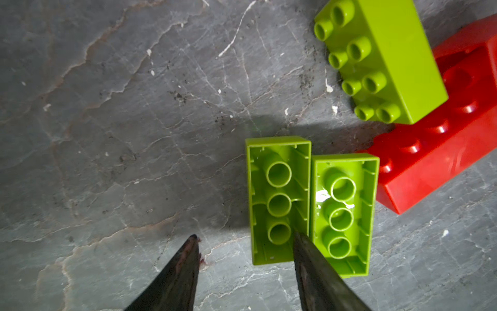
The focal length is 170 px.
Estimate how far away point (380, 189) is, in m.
0.09
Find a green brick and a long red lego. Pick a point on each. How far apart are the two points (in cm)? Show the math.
Green brick: pixel (344, 177), depth ≈ 8.9 cm
Long red lego: pixel (427, 151), depth ≈ 8.5 cm
Difference in the image plane ≈ 4.0 cm
Depth difference = 8.9 − 8.5 = 0.4 cm
Distance = √(difference in the image plane² + depth difference²) = √(4.0² + 0.4²) = 4.0 cm
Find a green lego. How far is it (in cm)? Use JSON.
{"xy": [371, 34], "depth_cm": 7.1}
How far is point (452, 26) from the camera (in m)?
0.10
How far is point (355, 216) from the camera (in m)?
0.10
